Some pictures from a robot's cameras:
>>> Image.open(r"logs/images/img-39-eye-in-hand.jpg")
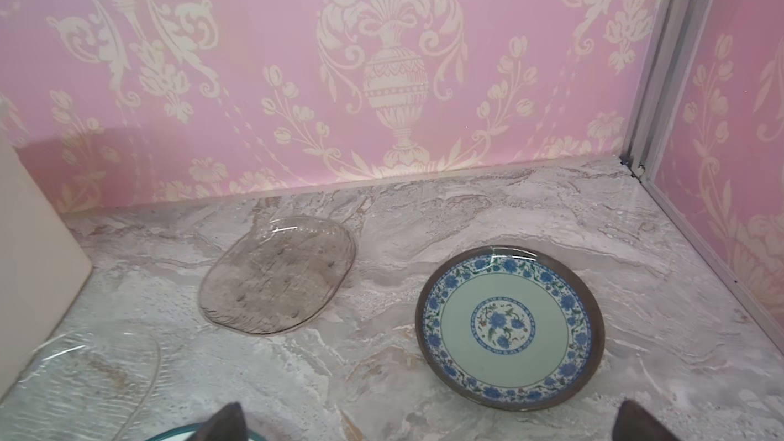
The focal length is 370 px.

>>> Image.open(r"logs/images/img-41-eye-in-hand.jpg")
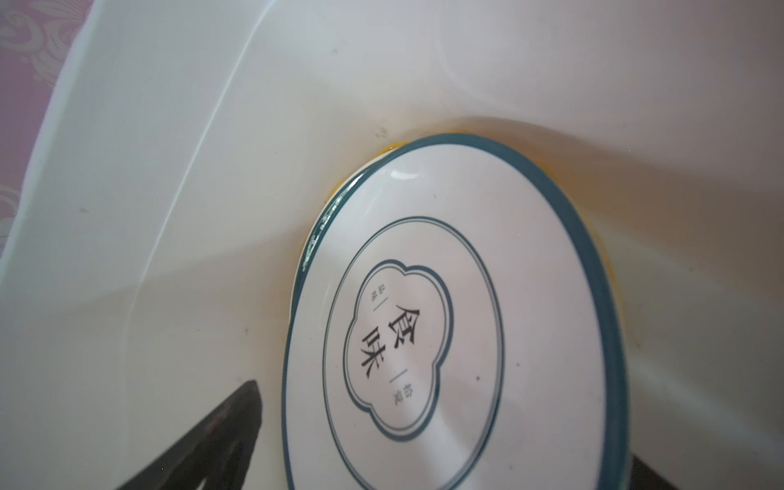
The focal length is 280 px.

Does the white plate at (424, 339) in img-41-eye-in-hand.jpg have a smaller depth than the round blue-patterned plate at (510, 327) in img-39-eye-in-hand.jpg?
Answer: Yes.
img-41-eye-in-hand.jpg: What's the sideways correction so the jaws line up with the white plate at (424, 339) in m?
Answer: 0.014 right
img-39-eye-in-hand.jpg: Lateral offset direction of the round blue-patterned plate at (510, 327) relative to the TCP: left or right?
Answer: right
